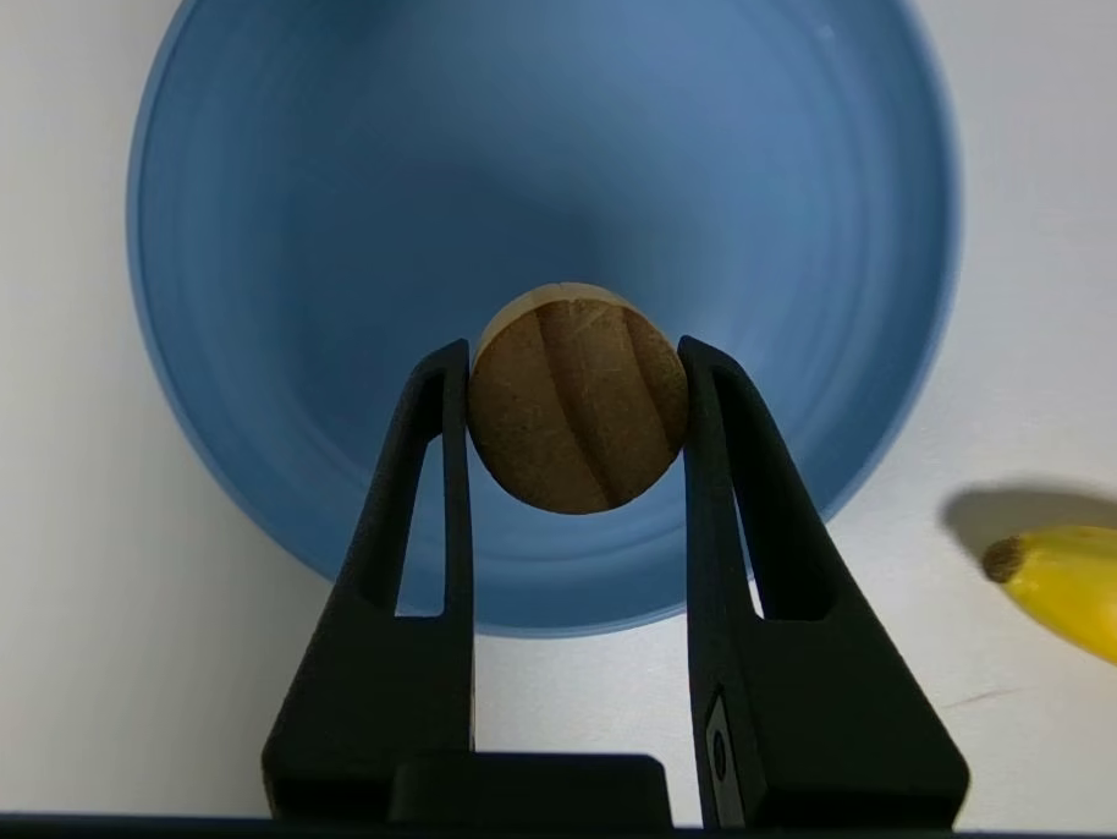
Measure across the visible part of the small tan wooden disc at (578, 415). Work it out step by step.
True span ≈ 3.5 cm
Opposite edges: (578, 284), (578, 514)
Apparent span = 514 - 284 = 230 px
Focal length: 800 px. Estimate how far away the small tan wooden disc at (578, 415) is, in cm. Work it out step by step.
Depth = focal length · true span / apparent span = 800 · 3.5 / 230 = 12.2 cm
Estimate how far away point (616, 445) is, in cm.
11.9
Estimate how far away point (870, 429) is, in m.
0.194
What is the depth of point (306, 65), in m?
0.207
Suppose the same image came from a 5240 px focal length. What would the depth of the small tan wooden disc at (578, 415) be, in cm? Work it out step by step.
Depth = focal length · true span / apparent span = 5240 · 3.5 / 230 = 79.7 cm
